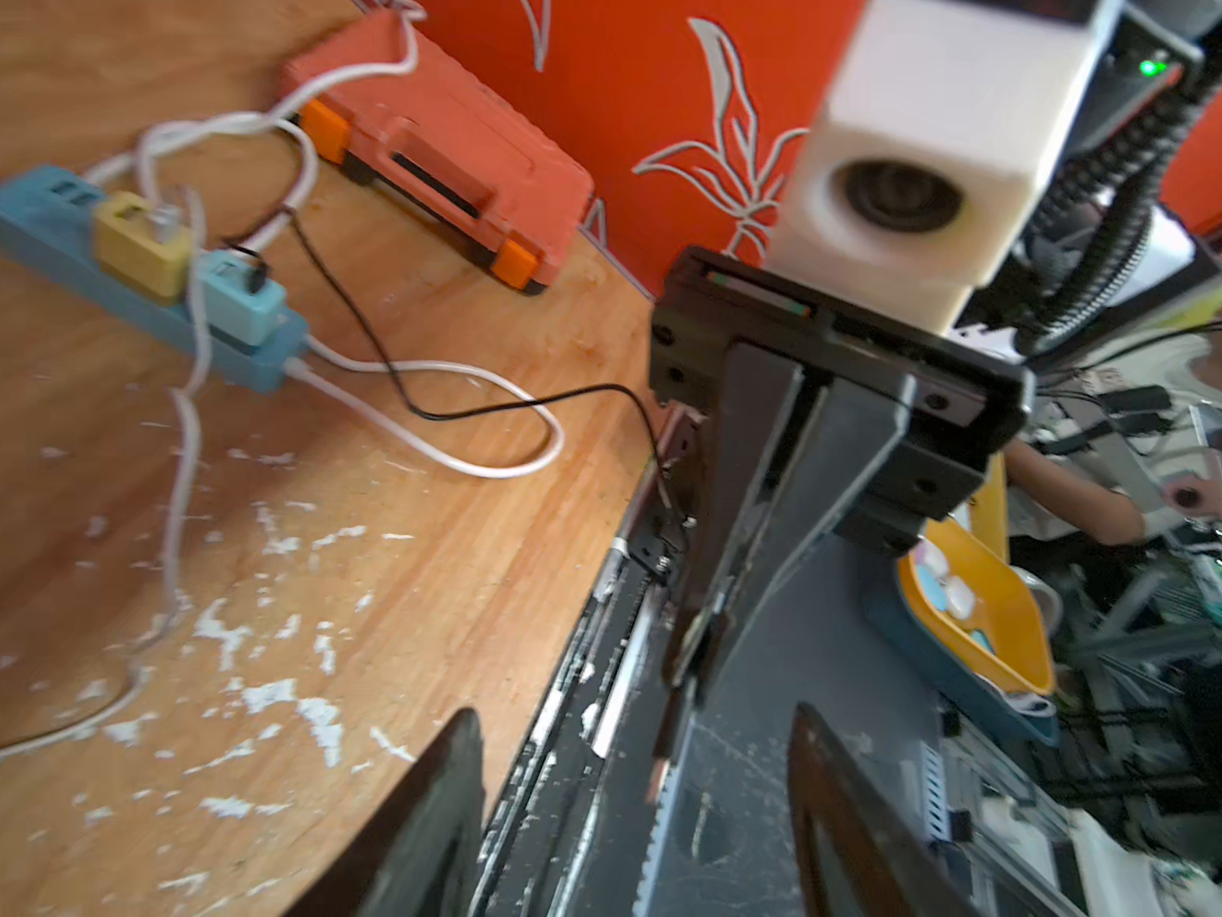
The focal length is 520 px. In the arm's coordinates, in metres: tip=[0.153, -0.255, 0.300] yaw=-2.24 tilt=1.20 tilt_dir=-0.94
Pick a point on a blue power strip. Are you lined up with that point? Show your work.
Blue power strip: at (40, 206)
Spot straight below the gripper: (328, 813)
Error right in the image ≈ -0.246 m
Error up in the image ≈ 0.262 m
Image right, in the arm's axes = (cos(yaw), sin(yaw)) = (cos(-2.24), sin(-2.24)) = (-0.620, -0.784)
Image up, in the arm's axes = (-sin(yaw), cos(yaw)) = (0.784, -0.620)
Move = error right × image right + error up × image up = -0.246 × (-0.620, -0.784) + 0.262 × (0.784, -0.620) = (0.358, 0.030) m
Target = tip + move = (0.153, -0.255) + (0.358, 0.030) = (0.511, -0.225) m
Length of the move = √(0.358² + 0.030²) = 0.359 m
Lined up (within 0.02 m)? 0.359 ≥ 0.02, so no
